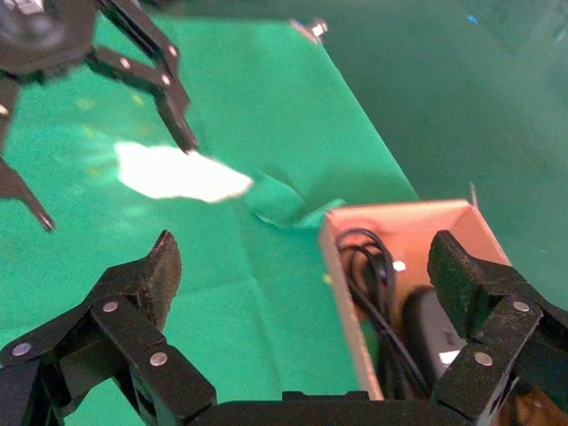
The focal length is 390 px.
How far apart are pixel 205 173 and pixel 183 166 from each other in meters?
0.029

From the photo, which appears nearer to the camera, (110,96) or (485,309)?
(485,309)

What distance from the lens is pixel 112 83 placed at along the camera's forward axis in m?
0.550

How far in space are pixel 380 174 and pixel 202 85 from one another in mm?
296

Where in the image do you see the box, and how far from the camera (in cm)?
[343, 293], 37.3 cm

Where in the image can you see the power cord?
(369, 284)

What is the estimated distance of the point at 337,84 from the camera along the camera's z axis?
658mm

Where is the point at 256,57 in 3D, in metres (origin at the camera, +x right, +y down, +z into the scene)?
(-0.048, -0.267, 0.665)

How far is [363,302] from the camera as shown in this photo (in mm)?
373

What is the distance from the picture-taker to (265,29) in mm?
735

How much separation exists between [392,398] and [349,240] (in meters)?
0.158

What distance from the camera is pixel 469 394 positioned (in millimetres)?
72

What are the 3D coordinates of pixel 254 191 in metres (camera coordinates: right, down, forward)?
(-0.036, -0.026, 0.469)

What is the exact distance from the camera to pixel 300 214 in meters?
0.457

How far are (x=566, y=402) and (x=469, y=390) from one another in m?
0.043

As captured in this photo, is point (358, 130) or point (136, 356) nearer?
point (136, 356)

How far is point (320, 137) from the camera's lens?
22.04 inches

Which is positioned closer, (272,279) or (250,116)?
(272,279)

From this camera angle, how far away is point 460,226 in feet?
1.504
